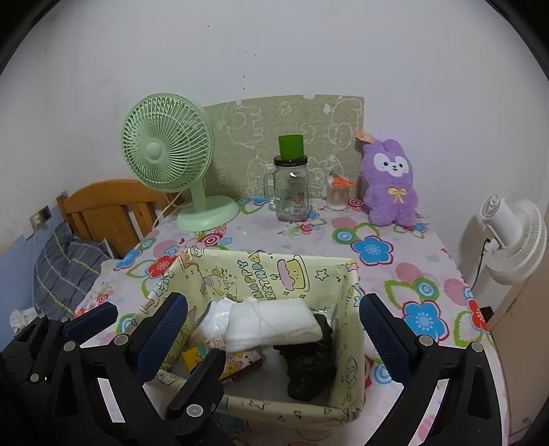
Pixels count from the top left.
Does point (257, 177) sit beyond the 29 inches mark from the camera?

no

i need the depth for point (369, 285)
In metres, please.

Maybe 0.293 metres.

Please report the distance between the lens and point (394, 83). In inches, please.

The depth is 14.4 inches.

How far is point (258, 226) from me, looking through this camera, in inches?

Roughly 18.6 inches from the viewpoint.

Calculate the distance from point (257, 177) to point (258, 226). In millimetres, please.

About 179 millimetres apart.

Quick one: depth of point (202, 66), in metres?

Approximately 0.416 metres.

